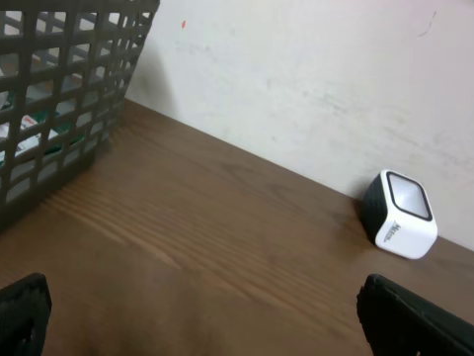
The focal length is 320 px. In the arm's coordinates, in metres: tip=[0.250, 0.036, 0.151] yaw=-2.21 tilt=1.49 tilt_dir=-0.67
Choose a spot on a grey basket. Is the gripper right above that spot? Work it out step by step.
Grey basket: at (24, 39)
Spot straight below the gripper: below the image
Error right in the image ~ -0.114 m
Error up in the image ~ 0.131 m
Image right, in the arm's axes = (cos(yaw), sin(yaw)) = (cos(-2.21), sin(-2.21)) = (-0.597, -0.803)
Image up, in the arm's axes = (-sin(yaw), cos(yaw)) = (0.803, -0.597)
Move = error right * image right + error up * image up = -0.114 * (-0.597, -0.803) + 0.131 * (0.803, -0.597) = (0.173, 0.013) m
New position = tip + move = (0.250, 0.036) + (0.173, 0.013) = (0.423, 0.049) m
Length of the move = sqrt(0.173**2 + 0.013**2) = 0.173 m
Lined up (within 0.02 m)? 0.173 >= 0.02, so no
